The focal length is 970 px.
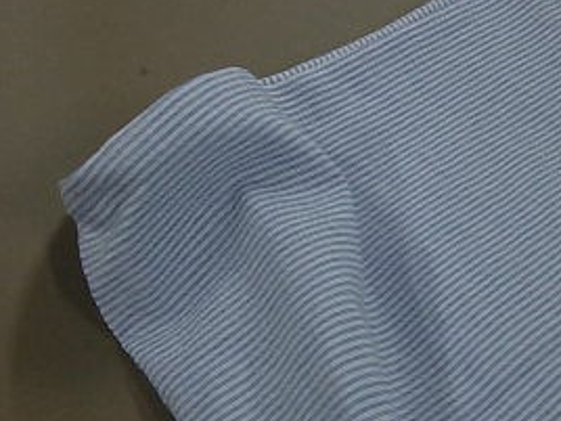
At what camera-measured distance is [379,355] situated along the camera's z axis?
293 millimetres

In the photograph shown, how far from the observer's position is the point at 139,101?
35.3cm

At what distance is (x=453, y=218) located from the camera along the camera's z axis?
32.7 centimetres

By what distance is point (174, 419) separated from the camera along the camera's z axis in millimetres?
277

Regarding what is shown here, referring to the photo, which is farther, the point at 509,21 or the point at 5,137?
the point at 509,21

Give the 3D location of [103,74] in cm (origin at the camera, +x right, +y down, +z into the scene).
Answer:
(-6.3, -4.9, 36.0)

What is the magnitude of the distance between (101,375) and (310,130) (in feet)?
0.380

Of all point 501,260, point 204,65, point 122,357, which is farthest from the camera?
point 204,65

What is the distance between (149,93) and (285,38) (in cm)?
5.9

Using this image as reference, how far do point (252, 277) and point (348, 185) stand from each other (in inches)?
2.04

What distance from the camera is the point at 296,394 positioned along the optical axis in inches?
11.15

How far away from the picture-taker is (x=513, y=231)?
0.325m

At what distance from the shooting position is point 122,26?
376 millimetres

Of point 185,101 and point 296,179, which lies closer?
point 185,101

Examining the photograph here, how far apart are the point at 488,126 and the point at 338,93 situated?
5.7 centimetres

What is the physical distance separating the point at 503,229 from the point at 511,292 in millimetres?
25

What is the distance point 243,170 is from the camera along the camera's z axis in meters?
0.313

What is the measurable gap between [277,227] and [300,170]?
0.021 m

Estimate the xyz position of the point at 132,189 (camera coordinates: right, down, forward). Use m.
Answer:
(-0.044, -0.006, 0.303)

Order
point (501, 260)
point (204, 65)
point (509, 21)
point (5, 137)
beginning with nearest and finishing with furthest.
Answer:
point (501, 260) → point (5, 137) → point (204, 65) → point (509, 21)

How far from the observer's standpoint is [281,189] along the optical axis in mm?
323

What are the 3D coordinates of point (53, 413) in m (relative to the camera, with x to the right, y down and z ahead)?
(-0.062, 0.056, 0.277)
